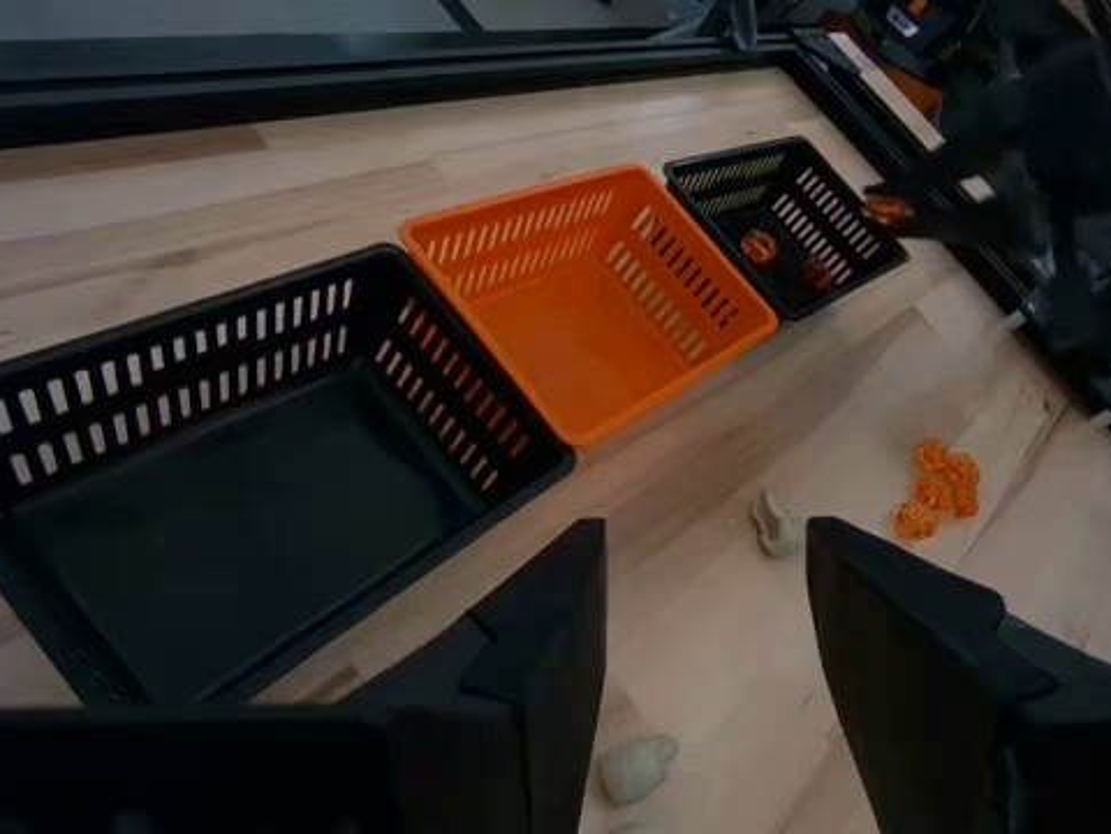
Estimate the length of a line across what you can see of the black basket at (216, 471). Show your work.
Actual span ≈ 15.7 cm
Opposite edges: (6, 597), (435, 294)
Span in pixels = √((435 - 6)² + (597 - 294)²) = 525 px
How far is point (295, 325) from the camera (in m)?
0.27
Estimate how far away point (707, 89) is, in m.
0.59
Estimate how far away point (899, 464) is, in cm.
46.1
